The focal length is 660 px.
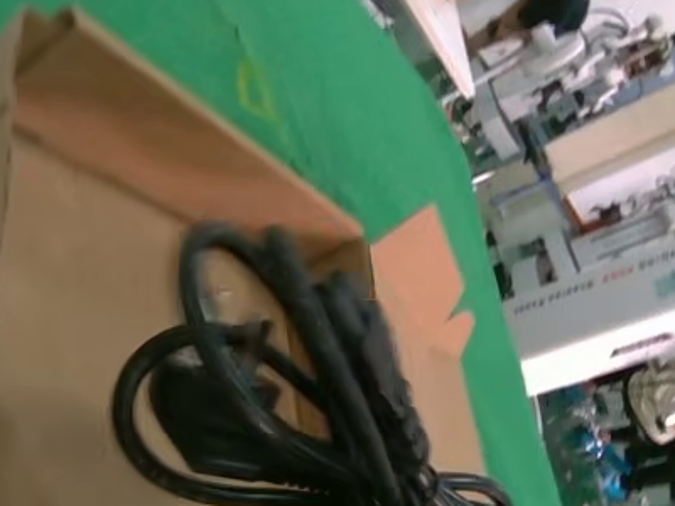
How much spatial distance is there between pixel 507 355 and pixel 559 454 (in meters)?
3.177

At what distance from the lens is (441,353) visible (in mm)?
496

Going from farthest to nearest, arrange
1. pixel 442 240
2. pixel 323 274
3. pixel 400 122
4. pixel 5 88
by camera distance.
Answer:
pixel 400 122, pixel 442 240, pixel 323 274, pixel 5 88

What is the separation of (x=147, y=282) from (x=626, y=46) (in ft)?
15.185

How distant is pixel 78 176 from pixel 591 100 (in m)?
4.882

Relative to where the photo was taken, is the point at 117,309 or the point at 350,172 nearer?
the point at 117,309

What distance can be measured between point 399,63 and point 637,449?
3.901 meters

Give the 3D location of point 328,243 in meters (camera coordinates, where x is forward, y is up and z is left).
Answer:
(0.336, 0.004, 0.005)

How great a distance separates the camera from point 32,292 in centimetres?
21.9

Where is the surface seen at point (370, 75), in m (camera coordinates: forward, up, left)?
(0.633, 0.166, -0.031)

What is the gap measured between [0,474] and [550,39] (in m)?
3.780

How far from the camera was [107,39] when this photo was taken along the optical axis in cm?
21.3

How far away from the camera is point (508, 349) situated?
659 millimetres

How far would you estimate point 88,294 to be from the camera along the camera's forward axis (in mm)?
239

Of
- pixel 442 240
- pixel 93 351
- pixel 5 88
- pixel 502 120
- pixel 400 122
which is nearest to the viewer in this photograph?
pixel 5 88

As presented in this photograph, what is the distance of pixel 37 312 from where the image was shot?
21.8 centimetres

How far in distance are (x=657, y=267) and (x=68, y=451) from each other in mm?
2090

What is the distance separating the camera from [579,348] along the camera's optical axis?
6.739ft

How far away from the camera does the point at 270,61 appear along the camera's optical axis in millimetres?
457

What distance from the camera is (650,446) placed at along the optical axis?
3.855 m

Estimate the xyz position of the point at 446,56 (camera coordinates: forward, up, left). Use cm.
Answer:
(122.4, 35.5, -19.7)

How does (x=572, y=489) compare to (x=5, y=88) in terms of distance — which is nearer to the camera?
(x=5, y=88)

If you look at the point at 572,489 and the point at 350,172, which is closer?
the point at 350,172
